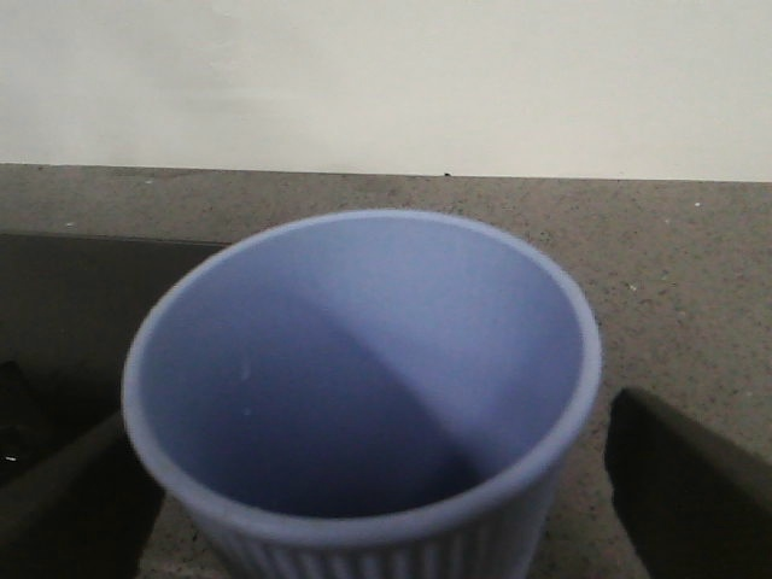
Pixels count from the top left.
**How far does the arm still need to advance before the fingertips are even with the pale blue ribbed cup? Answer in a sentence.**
Projected onto the approach axis, the distance from the fingertips to the pale blue ribbed cup comes to 3.0cm.

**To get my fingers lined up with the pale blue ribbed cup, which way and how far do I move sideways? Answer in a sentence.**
Lining my fingers up with the pale blue ribbed cup takes a sideways move of 0.8cm left.

